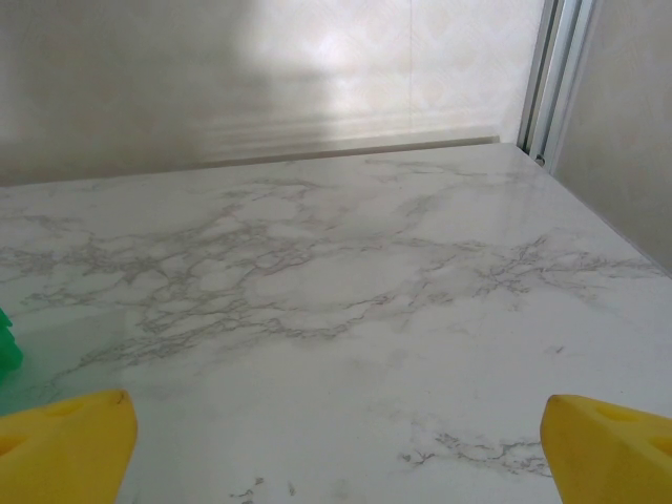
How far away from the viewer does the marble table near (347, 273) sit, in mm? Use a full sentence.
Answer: The marble table near (347, 273) lies at roughly 295 mm from the camera.
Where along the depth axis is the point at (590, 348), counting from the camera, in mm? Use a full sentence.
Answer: Seen from the camera, the point at (590, 348) lies at a depth of 231 mm.
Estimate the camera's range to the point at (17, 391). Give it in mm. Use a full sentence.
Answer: In camera coordinates, the point at (17, 391) has a depth of 227 mm.
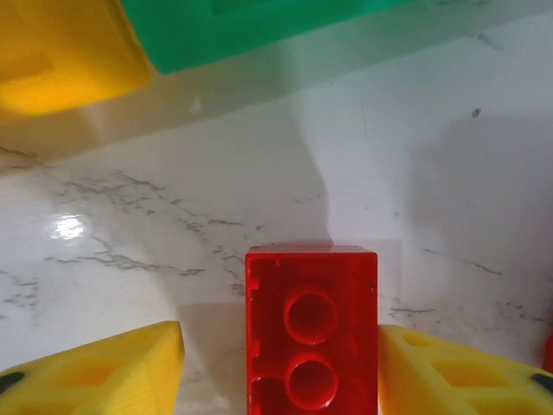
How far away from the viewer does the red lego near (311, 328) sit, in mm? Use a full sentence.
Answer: The red lego near (311, 328) lies at roughly 82 mm from the camera.
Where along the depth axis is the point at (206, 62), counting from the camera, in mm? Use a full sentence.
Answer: Seen from the camera, the point at (206, 62) lies at a depth of 75 mm.
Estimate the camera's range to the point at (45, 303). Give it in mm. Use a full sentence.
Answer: In camera coordinates, the point at (45, 303) has a depth of 102 mm.
